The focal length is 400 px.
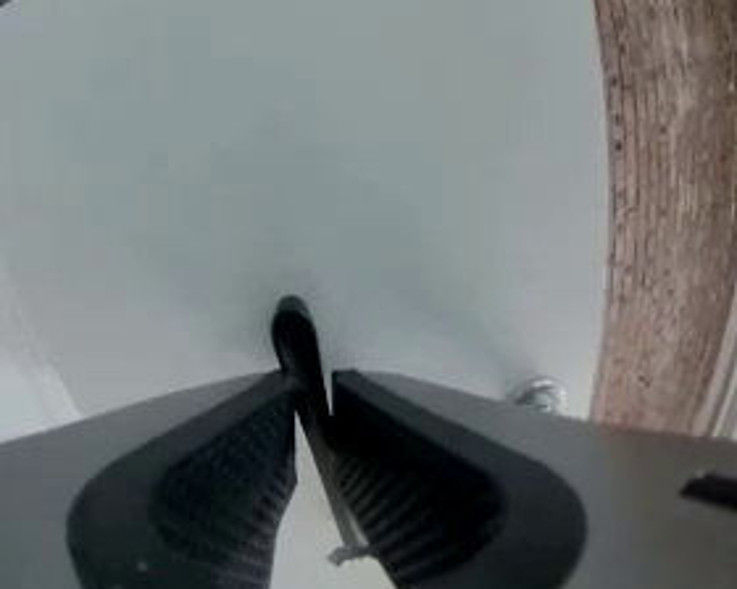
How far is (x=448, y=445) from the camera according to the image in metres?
0.078

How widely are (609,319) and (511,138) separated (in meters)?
1.488

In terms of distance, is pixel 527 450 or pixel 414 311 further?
pixel 414 311

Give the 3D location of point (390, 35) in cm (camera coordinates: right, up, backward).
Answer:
(0.8, 6.9, -9.3)

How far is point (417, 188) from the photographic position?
112 millimetres

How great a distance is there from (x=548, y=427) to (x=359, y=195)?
0.073 meters

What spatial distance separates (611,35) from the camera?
2.950 ft

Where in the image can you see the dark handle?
(296,332)

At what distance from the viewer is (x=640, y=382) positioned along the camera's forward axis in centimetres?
163.2

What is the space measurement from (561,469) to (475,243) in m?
0.069

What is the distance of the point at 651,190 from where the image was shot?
46.66 inches

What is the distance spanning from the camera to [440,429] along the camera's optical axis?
8.4 cm

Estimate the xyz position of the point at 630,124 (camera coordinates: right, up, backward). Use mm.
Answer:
(813, 458, -1044)

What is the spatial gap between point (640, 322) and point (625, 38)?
1.014m

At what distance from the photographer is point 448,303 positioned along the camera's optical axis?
4.99 inches

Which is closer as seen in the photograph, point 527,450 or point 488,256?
point 527,450

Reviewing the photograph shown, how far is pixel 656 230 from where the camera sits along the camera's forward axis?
127.0 centimetres
